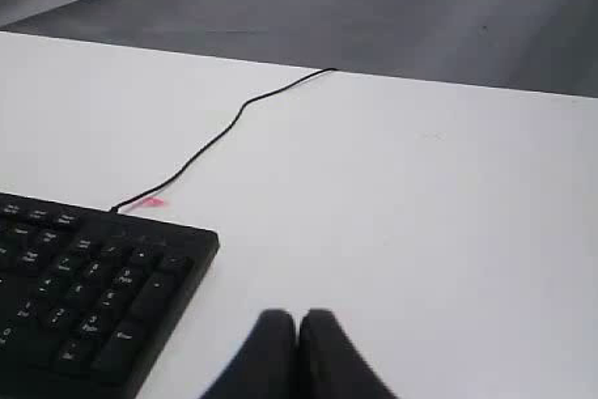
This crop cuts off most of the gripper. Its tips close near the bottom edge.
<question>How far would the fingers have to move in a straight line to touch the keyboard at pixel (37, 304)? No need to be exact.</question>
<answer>25 centimeters</answer>
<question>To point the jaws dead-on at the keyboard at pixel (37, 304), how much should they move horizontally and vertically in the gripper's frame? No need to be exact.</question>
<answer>left by 13 centimeters and down by 9 centimeters</answer>
